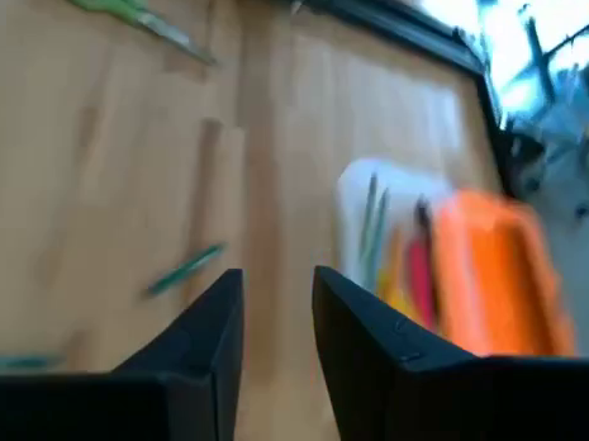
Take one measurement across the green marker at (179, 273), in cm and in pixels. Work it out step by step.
Real size ≈ 7.5 cm
Endpoints: (147, 295), (224, 245)
Size in pixels = √((224 - 147)² + (295 - 245)²) = 92 px
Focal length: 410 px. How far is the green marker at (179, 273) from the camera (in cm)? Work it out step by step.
Distance = focal length · real size / size in pixels = 410 · 7.5 / 92 = 33.4 cm
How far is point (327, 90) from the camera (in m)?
0.466
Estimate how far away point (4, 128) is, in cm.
30.5
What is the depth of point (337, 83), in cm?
47.8
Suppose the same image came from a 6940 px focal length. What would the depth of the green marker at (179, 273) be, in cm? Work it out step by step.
Distance = focal length · real size / size in pixels = 6940 · 7.5 / 92 = 565.8 cm
